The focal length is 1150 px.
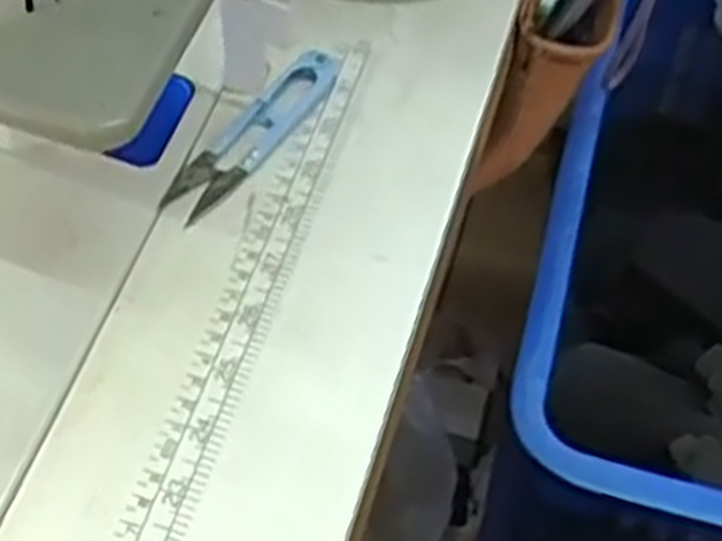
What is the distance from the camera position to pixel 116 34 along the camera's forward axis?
0.379 meters

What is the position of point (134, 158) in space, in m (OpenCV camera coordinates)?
(-0.093, -0.046, 0.466)

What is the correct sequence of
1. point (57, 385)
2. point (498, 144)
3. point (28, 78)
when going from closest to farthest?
point (28, 78)
point (57, 385)
point (498, 144)

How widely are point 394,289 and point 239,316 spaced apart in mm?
61

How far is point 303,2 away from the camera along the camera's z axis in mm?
533

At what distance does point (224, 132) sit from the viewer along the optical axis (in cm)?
47.6

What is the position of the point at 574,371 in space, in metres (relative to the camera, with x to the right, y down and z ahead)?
(0.121, 0.057, 0.668)

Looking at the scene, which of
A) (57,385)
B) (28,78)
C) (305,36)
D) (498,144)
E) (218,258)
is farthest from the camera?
(498,144)

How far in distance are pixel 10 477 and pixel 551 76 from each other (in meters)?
0.334

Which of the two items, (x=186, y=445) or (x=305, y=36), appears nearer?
(x=186, y=445)

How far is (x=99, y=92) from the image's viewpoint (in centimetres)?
36.6

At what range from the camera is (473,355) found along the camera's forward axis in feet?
4.224

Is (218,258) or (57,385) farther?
(218,258)

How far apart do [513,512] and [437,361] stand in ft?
1.848

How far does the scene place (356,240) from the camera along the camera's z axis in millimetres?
455

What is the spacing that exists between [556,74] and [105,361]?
28.6 centimetres

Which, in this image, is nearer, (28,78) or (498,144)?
(28,78)

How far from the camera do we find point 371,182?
47.3cm

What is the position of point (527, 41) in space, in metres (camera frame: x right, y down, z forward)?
(0.078, -0.108, 0.548)

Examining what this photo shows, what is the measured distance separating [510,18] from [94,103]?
239mm

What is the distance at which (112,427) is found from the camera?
39.6 cm

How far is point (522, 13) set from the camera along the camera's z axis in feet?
1.767

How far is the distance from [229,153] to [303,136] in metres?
0.033
